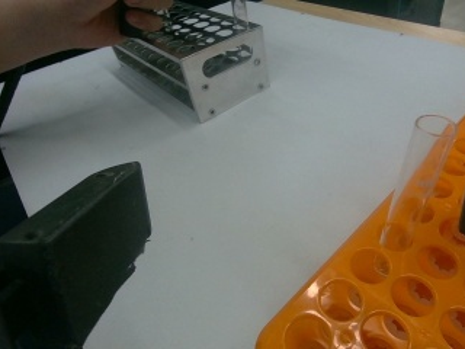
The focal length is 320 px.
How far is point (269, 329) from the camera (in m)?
0.134
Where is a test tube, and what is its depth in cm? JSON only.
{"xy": [432, 137], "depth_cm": 11.6}
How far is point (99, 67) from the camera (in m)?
0.485
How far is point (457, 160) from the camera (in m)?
0.195
